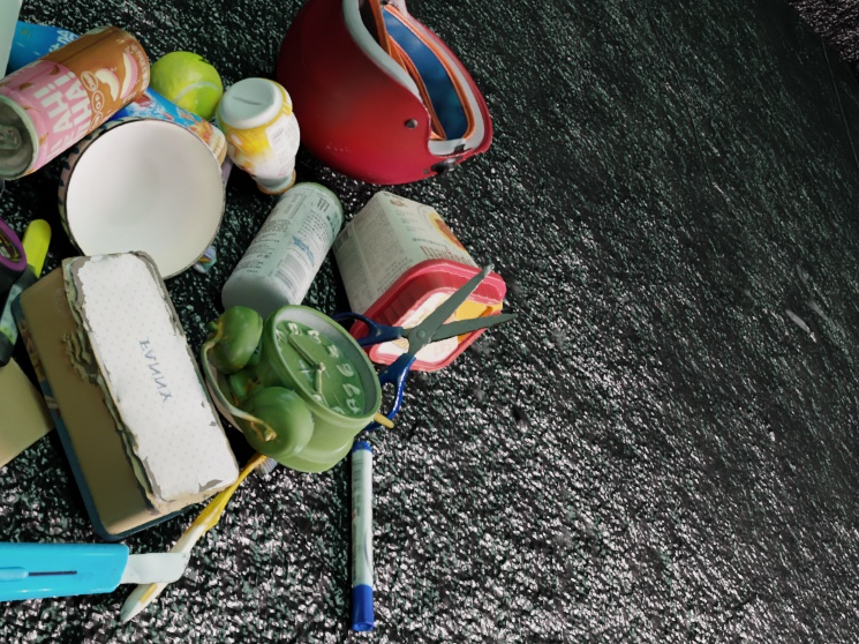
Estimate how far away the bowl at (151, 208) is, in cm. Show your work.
Edge pixels: (57, 196), (225, 196)
Real size: about 12.0 cm
Size in the image = 225 - 57 = 168 px
Focal length: about 1060 px
Distance = focal length * real size / size in the image = 1060 * 12.0 / 168 = 75.7 cm
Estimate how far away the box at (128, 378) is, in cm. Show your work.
Edge pixels: (69, 258), (172, 516)
Real size: about 17.5 cm
Size in the image = sqrt((172 - 69)^2 + (516 - 258)^2) = 278 px
Distance = focal length * real size / size in the image = 1060 * 17.5 / 278 = 66.7 cm
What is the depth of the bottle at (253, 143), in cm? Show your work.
Edge pixels: (244, 79), (281, 194)
Real size: about 10.0 cm
Size in the image = sqrt((281 - 244)^2 + (194 - 79)^2) = 121 px
Distance = focal length * real size / size in the image = 1060 * 10.0 / 121 = 87.6 cm
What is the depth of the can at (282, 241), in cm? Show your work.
Edge pixels: (328, 188), (253, 309)
Real size: about 11.4 cm
Size in the image = sqrt((328 - 253)^2 + (309 - 188)^2) = 142 px
Distance = focal length * real size / size in the image = 1060 * 11.4 / 142 = 85.1 cm
